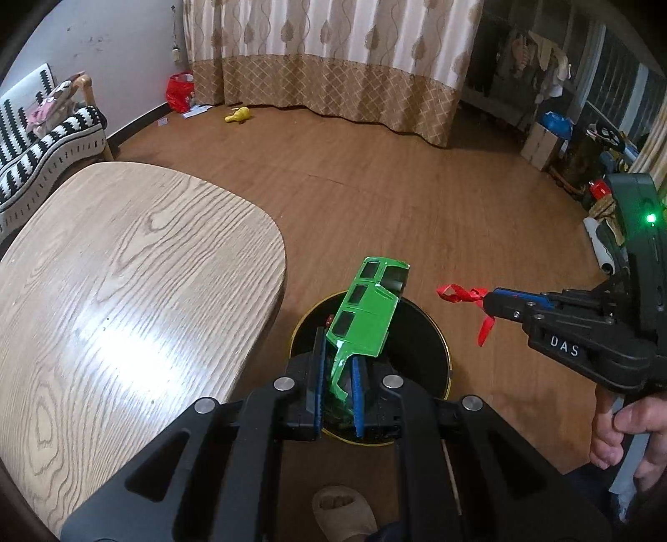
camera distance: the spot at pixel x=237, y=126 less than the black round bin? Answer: No
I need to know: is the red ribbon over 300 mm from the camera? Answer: No
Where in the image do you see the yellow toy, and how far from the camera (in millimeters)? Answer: x=237, y=115, 1307 mm
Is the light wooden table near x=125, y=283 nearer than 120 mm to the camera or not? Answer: No
